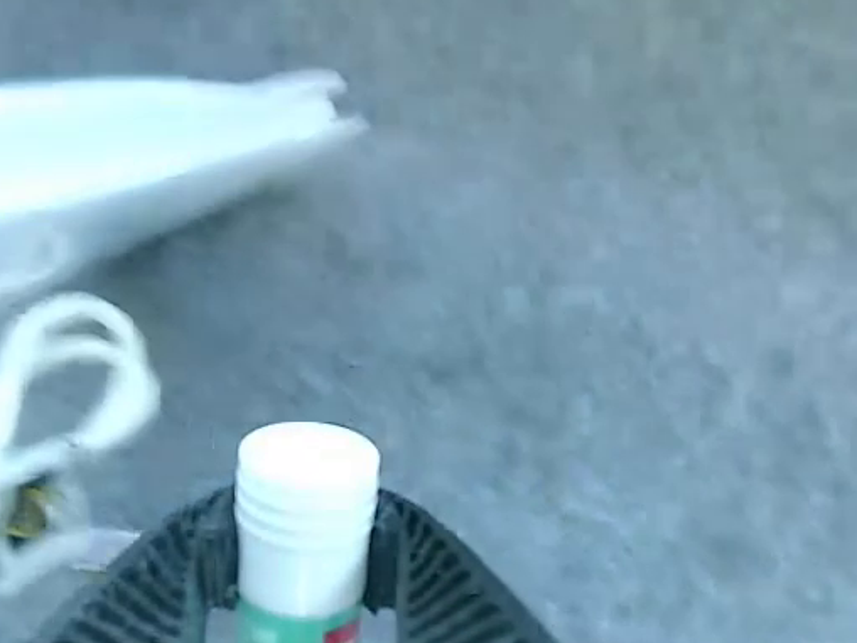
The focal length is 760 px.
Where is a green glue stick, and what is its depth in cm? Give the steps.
Location: (306, 473)
Edge pixels: (240, 595), (360, 601)
Apparent size = sqrt((360 - 240)**2 + (601 - 595)**2) = 120 px
True size ~ 1.9 cm
Depth = focal length * true size / apparent size = 760 * 1.9 / 120 = 12.0 cm
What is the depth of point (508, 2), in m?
0.264
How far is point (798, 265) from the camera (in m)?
0.238
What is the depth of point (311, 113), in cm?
27.5
